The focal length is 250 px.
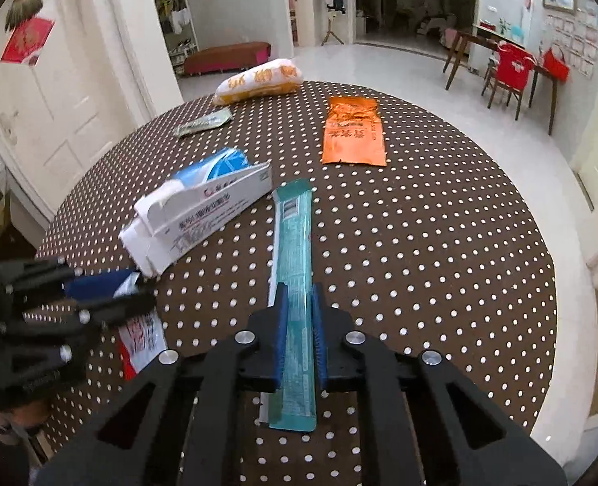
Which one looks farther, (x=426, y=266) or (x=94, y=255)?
(x=94, y=255)

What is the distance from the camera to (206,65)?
255.7cm

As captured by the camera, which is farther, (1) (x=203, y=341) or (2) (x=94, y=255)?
(2) (x=94, y=255)

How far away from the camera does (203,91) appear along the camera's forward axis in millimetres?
2265

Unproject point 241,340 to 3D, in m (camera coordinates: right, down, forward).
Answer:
(-0.020, 0.034, 0.080)

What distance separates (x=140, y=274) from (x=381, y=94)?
0.35 m

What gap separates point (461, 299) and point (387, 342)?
57 millimetres

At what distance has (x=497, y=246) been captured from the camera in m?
0.14

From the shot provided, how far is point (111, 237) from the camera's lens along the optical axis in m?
0.19

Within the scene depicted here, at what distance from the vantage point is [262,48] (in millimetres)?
2306

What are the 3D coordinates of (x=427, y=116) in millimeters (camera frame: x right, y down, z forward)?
(159, -153, 248)

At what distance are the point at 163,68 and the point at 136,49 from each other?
0.962 ft

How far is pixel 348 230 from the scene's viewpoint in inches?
6.51

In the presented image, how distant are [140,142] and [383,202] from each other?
332 mm

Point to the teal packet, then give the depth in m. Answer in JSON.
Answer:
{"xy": [294, 261], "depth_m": 0.146}

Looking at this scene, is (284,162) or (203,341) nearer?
(203,341)

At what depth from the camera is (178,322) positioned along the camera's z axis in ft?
0.46

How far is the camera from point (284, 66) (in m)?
0.26
